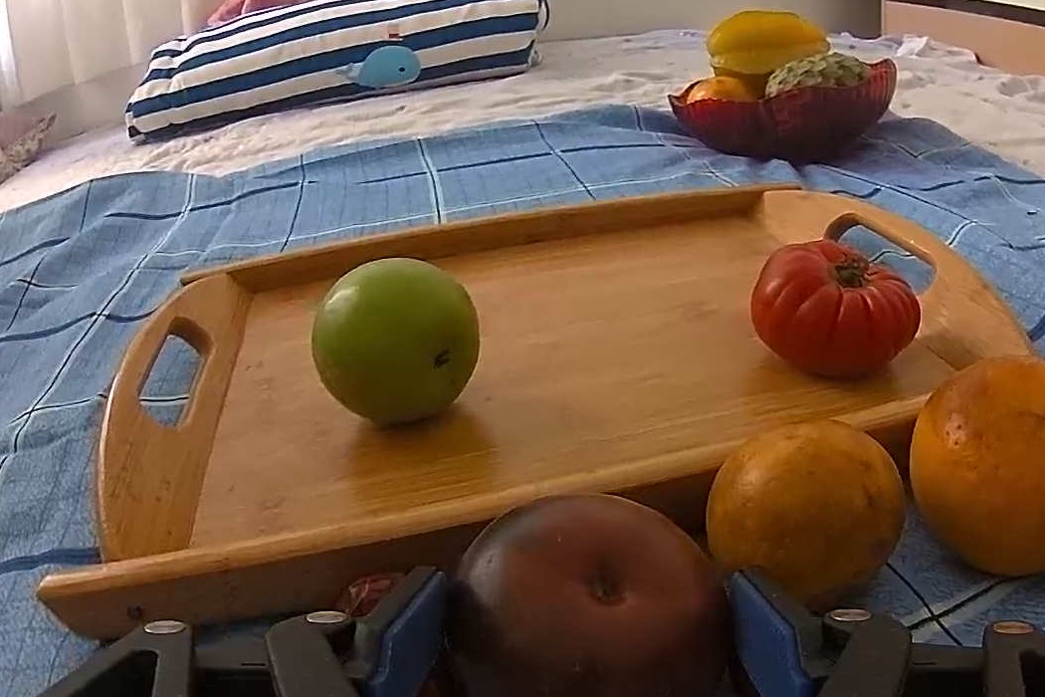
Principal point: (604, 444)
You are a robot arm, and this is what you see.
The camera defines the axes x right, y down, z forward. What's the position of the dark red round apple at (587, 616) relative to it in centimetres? (-0.1, 3.8, 12.8)
